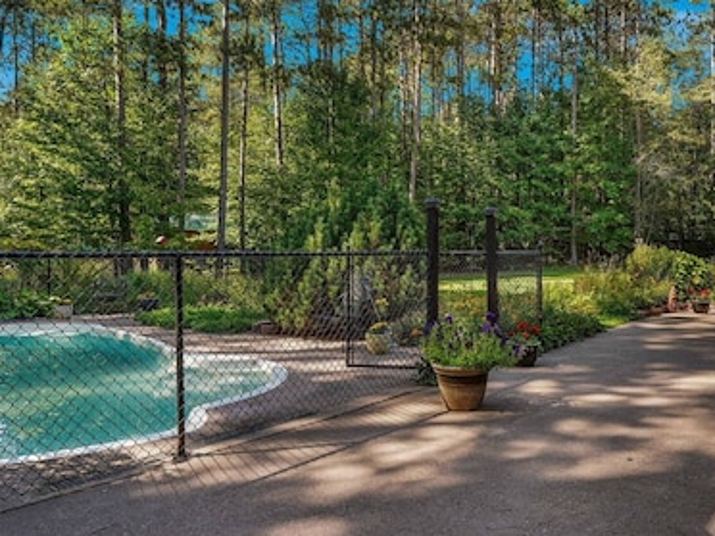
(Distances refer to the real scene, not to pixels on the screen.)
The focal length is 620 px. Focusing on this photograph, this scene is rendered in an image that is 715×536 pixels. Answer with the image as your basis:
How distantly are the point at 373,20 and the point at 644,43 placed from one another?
983cm

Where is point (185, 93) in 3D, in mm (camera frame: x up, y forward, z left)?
(4391, 16162, 4201)

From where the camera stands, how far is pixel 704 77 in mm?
22832

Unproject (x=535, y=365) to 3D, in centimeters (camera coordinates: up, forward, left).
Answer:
(-103, 630, -188)

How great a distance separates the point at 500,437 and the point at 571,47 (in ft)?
71.2

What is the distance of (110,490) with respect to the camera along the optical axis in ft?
11.2

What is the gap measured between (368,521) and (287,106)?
18585mm

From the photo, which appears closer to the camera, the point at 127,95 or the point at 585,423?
the point at 585,423

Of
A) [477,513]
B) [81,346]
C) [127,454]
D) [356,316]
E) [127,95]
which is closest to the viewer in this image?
[477,513]

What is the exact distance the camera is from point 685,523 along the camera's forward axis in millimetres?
2524

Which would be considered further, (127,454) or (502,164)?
(502,164)

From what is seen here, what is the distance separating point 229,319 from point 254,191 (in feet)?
30.9

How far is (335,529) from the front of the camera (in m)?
2.73

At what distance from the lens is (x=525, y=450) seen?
144 inches

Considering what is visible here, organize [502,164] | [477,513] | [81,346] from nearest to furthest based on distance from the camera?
[477,513]
[81,346]
[502,164]

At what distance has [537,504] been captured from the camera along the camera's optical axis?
2.85 meters

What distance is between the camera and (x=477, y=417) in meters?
4.42

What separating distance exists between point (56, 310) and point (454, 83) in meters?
18.2

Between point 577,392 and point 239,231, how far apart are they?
50.0ft

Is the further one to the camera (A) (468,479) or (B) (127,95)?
(B) (127,95)

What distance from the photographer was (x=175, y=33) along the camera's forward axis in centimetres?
1586

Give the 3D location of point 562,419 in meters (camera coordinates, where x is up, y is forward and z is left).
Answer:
(-1.09, 4.25, -1.47)

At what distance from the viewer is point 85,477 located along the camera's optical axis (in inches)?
145
